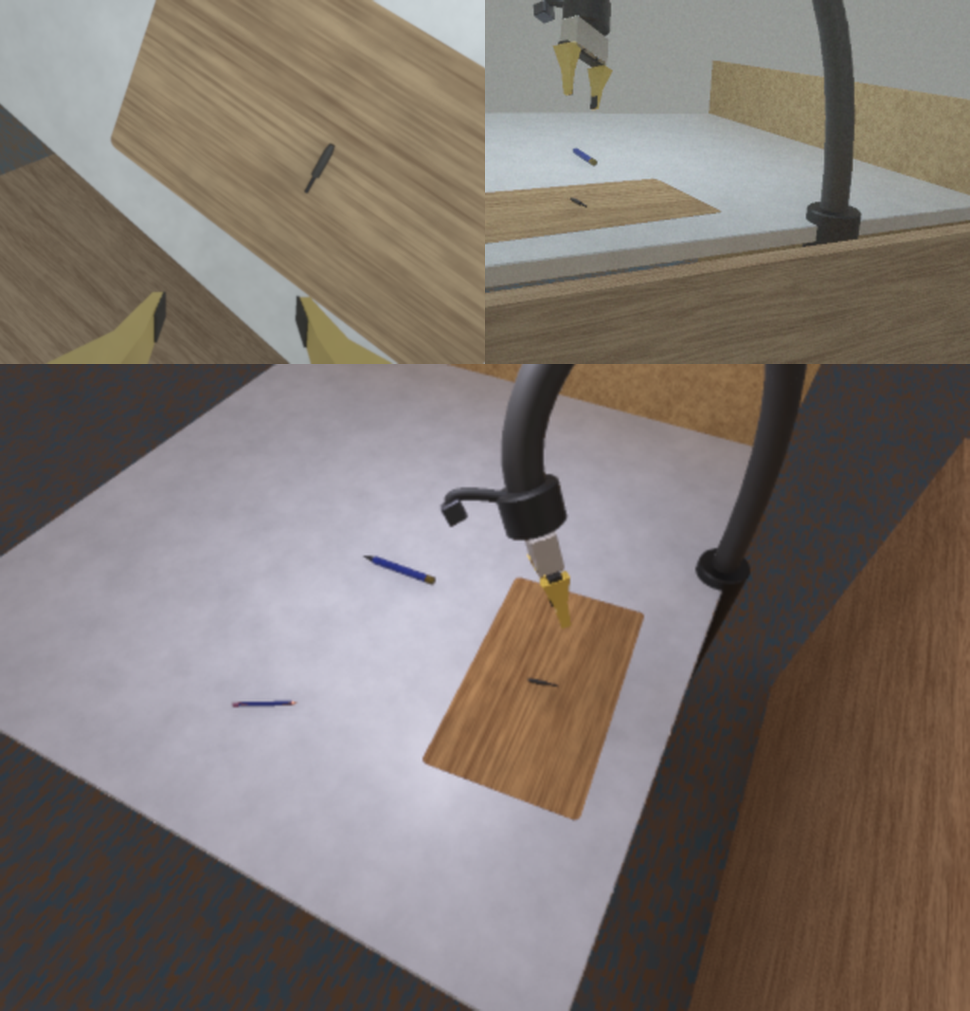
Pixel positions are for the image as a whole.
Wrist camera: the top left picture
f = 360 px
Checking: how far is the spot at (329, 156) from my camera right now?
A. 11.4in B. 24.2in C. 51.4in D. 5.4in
A
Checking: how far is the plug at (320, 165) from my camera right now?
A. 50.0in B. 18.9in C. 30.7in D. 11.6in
D
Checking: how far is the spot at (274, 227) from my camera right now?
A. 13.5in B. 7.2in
A
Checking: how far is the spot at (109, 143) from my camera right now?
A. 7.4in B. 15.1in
B
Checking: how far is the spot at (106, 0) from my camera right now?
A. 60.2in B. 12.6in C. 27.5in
B
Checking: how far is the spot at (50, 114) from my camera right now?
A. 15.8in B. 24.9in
A
